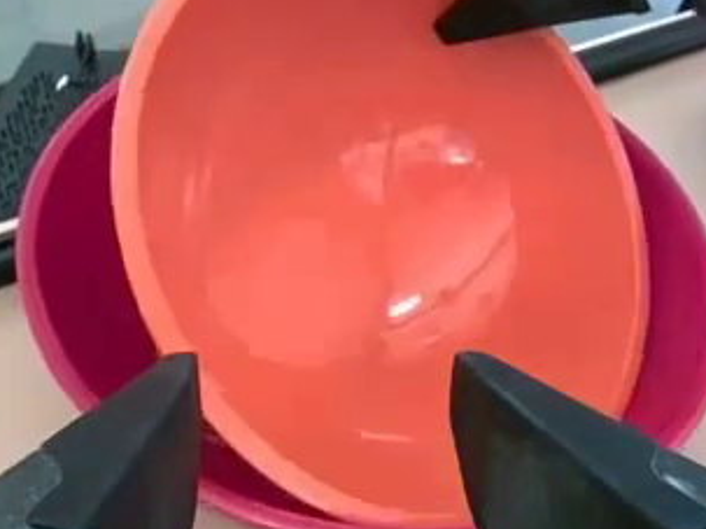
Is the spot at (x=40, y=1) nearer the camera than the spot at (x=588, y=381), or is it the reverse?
The spot at (x=588, y=381)
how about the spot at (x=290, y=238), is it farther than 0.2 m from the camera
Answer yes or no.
Yes
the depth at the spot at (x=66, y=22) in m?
1.968 m
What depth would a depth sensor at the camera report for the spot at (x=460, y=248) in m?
0.328 m
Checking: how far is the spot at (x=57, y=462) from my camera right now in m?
0.070 m
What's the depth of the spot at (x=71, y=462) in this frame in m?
0.070 m
